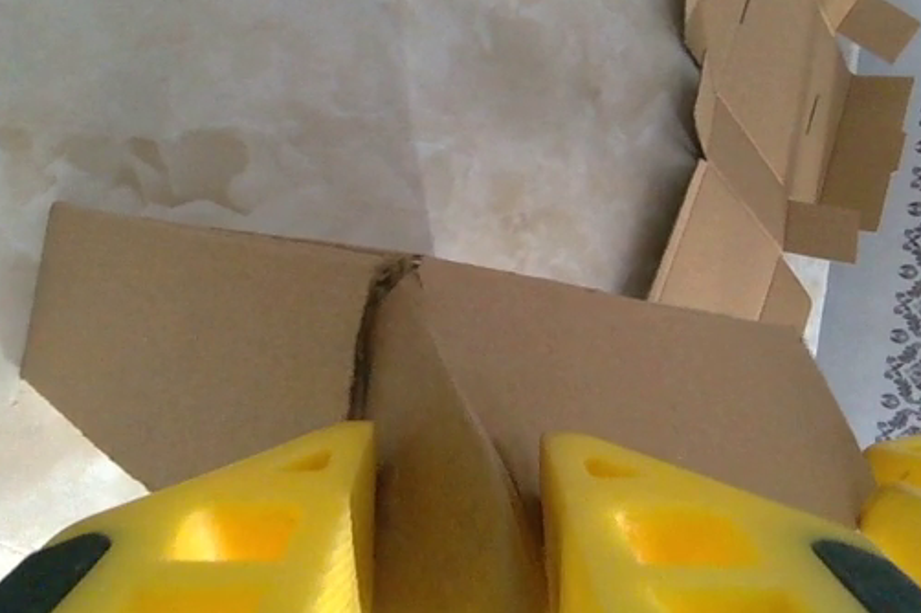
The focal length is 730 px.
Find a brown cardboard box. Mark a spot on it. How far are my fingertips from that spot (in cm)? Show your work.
Where the fingertips would meet: at (458, 464), depth ≈ 9.4 cm
Brown cardboard box: at (193, 345), depth ≈ 13.5 cm
Ahead = object depth - fingertip depth = 13.5 - 9.4 = 4.1 cm
Right of the fingertips ≈ -4.9 cm
Down from the fingertips ≈ -0.7 cm
Straight-line distance = sqrt(ahead^2 + right^2 + down^2) = sqrt(4.1^2 + (-4.9)^2 + (-0.7)^2) = 6.4 cm
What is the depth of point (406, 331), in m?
0.097
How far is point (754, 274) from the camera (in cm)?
51.6
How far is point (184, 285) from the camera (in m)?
0.141
